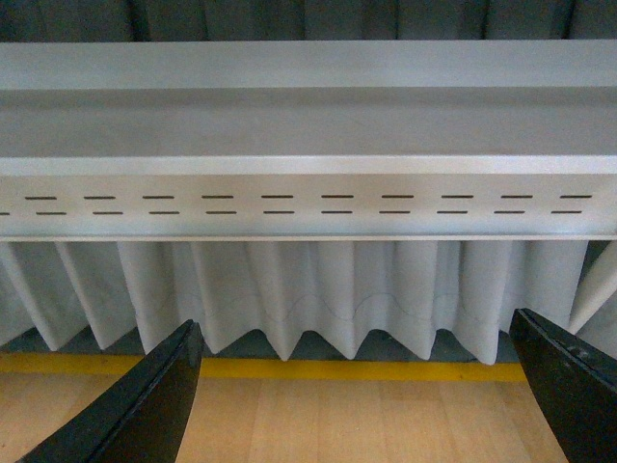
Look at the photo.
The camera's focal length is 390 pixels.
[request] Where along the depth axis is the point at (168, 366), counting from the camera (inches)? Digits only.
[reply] 3.2
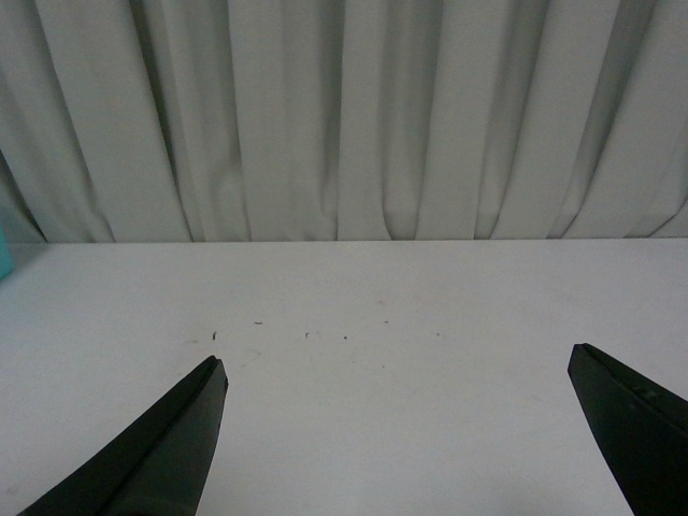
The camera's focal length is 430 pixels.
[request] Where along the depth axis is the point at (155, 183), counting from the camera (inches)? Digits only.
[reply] 23.6
